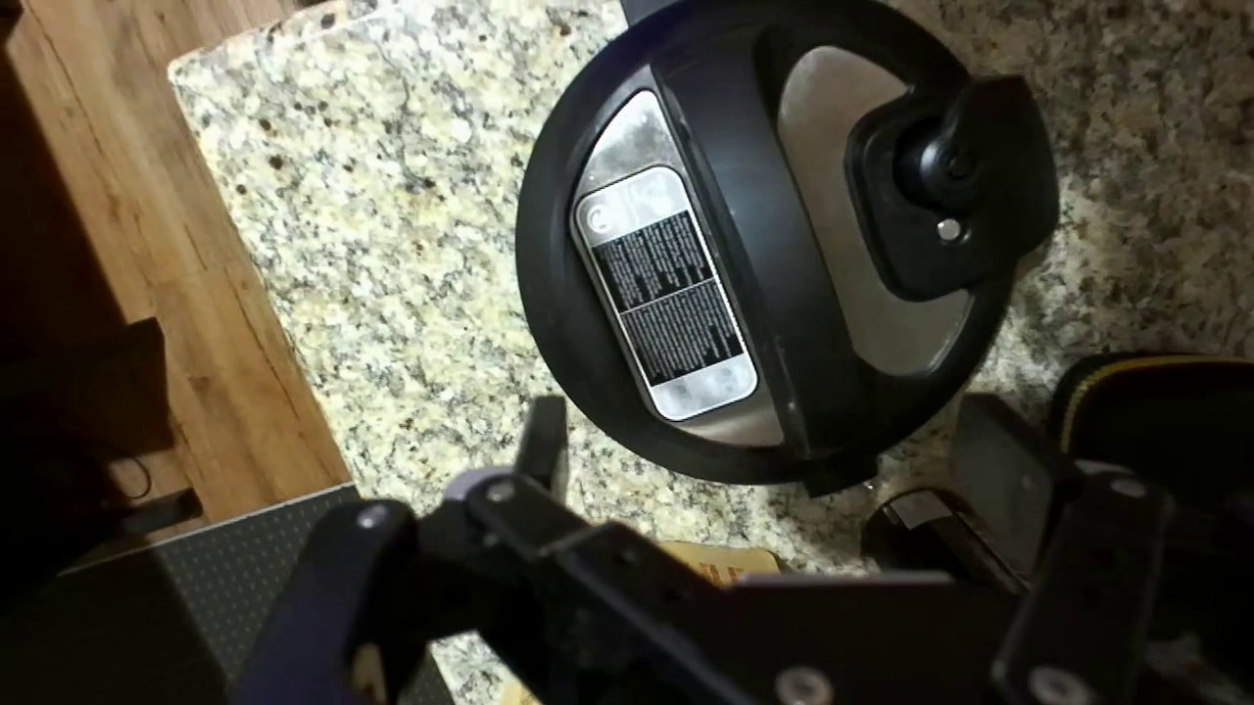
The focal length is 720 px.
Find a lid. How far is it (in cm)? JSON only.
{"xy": [783, 239], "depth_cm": 25.0}
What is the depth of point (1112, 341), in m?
0.362
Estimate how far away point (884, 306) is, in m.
0.308
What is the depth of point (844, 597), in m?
0.092
